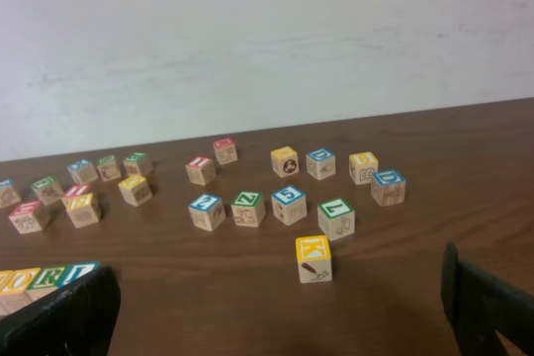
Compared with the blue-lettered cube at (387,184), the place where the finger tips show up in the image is lower.
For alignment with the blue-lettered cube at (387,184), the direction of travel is right.
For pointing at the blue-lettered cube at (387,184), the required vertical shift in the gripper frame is down.
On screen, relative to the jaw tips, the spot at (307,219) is higher.
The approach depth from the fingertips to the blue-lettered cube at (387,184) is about 259mm.
